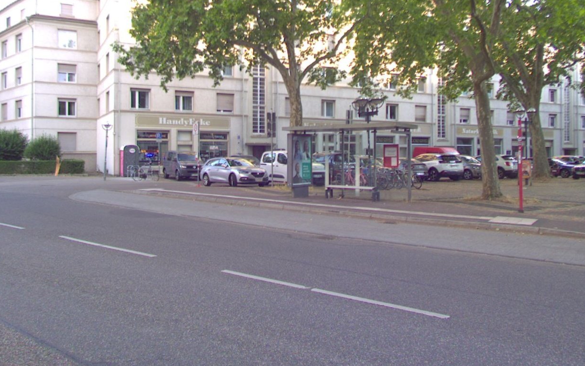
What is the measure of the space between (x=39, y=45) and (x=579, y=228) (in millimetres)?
41923

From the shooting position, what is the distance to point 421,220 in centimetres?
1251

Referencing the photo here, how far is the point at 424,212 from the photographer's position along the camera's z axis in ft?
43.5

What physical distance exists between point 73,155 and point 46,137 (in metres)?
2.65

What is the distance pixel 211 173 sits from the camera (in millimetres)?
23779

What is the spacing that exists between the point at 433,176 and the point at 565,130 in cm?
4280

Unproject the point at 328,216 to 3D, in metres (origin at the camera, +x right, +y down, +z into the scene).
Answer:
(0.99, 0.91, 13.79)

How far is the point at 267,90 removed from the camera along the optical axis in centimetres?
4094

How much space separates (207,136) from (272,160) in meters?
23.4

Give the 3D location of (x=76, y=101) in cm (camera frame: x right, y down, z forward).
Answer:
(-1948, -710, 4103)

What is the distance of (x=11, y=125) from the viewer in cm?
4274

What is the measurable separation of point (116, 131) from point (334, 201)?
23.8 m

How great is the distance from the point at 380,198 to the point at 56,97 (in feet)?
113

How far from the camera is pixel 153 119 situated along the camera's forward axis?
1409 inches

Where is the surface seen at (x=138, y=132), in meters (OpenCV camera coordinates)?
(-11.82, -3.72, 35.38)

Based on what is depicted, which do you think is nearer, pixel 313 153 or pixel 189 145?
pixel 313 153

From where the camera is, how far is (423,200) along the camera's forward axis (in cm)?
1662

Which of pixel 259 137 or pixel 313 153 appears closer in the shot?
pixel 313 153

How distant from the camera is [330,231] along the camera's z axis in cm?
1109

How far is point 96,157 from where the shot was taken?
41967 mm

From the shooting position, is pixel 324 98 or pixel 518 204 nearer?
pixel 518 204

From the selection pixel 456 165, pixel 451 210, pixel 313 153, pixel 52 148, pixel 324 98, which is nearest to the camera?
pixel 451 210

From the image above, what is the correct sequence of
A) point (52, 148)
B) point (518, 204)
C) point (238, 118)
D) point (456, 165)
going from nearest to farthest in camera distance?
point (518, 204) < point (456, 165) < point (52, 148) < point (238, 118)
